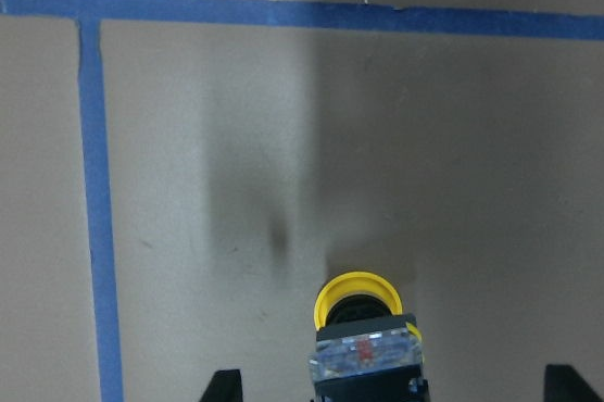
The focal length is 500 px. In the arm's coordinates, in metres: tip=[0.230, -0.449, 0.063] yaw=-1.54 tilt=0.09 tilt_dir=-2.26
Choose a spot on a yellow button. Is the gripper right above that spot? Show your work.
Yellow button: at (364, 368)
Where the gripper would land: (389, 378)
Gap right in the picture ~ -0.009 m
Gap up in the picture ~ 0.005 m
Picture right, in the arm's axes = (cos(yaw), sin(yaw)) = (cos(-1.54), sin(-1.54)) = (0.031, -1.000)
Picture up, in the arm's axes = (-sin(yaw), cos(yaw)) = (1.000, 0.031)
Move = gap right * picture right + gap up * picture up = -0.009 * (0.031, -1.000) + 0.005 * (1.000, 0.031) = (0.005, 0.009) m
New position = tip + move = (0.230, -0.449) + (0.005, 0.009) = (0.235, -0.440) m
Distance to move = sqrt(0.005**2 + 0.009**2) = 0.010 m
Lined up (within 0.02 m)? 0.010 < 0.02, so yes
